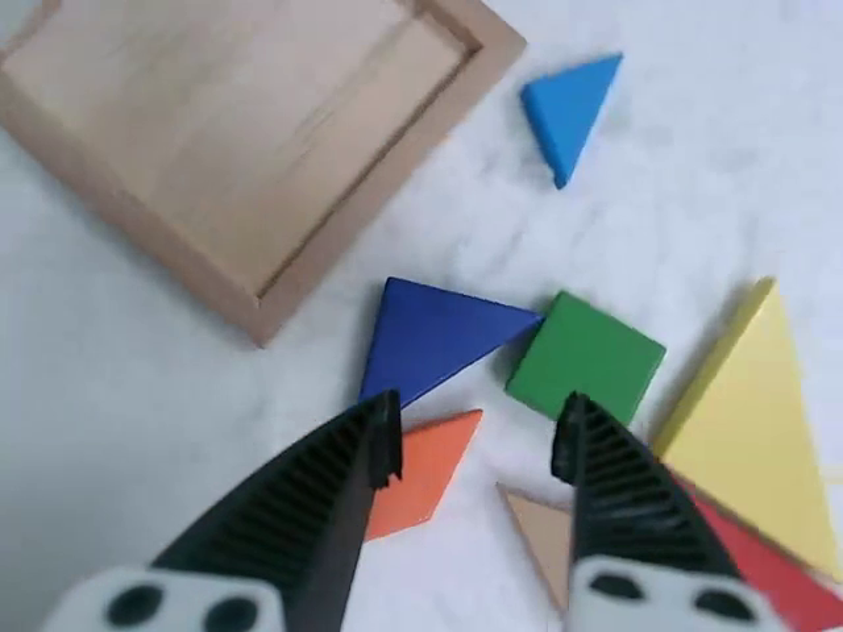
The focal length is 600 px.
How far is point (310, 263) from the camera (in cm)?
18.0
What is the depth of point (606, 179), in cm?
19.5
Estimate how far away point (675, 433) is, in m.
0.18
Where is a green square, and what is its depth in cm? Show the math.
Pixel: (586, 356)
Edges: (531, 340), (640, 400)
Size in pixels = √((640 - 531)² + (400 - 340)²) = 124 px
Actual size ≈ 3.7 cm
Distance = focal length × actual size / size in pixels = 600 × 3.7 / 124 = 17.9 cm
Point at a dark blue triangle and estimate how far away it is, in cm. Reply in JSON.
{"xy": [428, 336], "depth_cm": 17.2}
